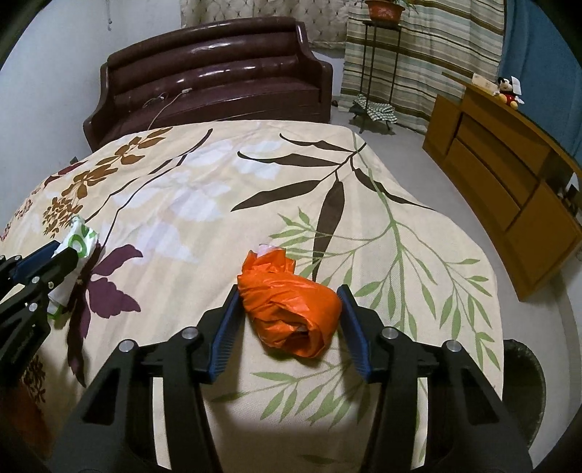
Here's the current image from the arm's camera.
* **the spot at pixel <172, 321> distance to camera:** 116 mm.
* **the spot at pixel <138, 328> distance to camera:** 109 mm.
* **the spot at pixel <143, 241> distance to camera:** 152 mm.
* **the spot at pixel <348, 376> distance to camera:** 99 mm.
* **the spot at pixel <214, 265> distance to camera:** 143 mm.
